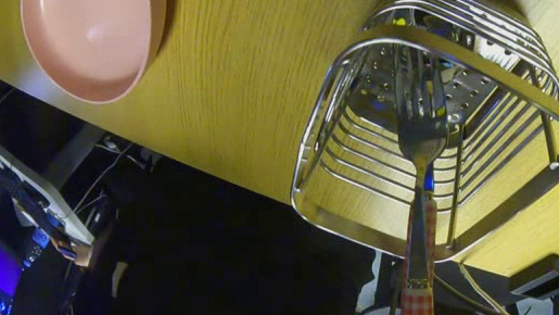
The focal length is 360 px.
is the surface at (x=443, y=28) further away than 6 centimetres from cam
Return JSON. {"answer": true}
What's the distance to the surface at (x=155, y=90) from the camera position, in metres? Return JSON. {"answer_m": 0.295}
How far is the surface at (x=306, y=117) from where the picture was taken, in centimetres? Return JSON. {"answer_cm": 24.6}
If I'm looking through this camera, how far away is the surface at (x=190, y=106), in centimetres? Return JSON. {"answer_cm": 29.1}
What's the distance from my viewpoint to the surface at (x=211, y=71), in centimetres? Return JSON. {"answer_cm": 25.1}
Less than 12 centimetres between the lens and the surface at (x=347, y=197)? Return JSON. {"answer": false}
